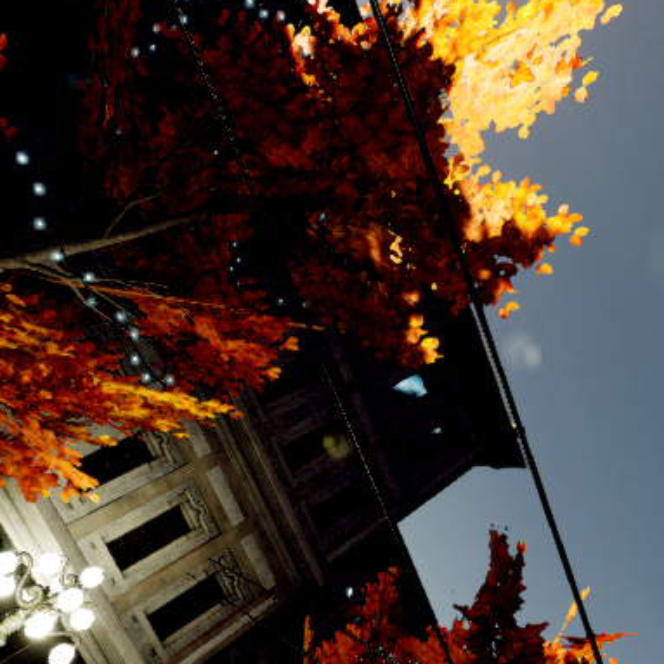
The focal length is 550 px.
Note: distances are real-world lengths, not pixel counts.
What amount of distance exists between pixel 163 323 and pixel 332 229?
246cm

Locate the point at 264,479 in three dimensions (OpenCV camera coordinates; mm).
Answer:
(-1374, 3138, 11675)

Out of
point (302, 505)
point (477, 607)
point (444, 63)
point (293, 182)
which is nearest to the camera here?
point (444, 63)

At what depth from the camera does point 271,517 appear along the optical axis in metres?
11.7

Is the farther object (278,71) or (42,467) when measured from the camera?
(278,71)

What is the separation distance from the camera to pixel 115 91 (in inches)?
329

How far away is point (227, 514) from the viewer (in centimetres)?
1144

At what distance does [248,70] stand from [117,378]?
13.1 ft

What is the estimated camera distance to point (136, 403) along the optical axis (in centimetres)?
669

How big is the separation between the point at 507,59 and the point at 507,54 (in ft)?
0.19

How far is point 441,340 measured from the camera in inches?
585

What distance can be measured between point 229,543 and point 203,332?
596cm

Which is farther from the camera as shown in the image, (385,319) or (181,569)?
(181,569)

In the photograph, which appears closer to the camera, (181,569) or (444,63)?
(444,63)

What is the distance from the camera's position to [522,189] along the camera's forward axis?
24.3ft

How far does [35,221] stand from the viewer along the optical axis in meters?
11.2

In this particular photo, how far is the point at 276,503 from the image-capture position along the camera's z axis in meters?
11.7

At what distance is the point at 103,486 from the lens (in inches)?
416

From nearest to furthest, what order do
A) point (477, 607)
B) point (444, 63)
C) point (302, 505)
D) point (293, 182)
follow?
1. point (444, 63)
2. point (293, 182)
3. point (477, 607)
4. point (302, 505)

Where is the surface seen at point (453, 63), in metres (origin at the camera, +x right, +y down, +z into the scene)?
(1.46, -3.08, 6.79)

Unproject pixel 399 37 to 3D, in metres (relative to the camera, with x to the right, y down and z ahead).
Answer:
(0.87, -3.46, 7.11)

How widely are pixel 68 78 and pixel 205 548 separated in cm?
921

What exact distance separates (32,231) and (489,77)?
8346mm
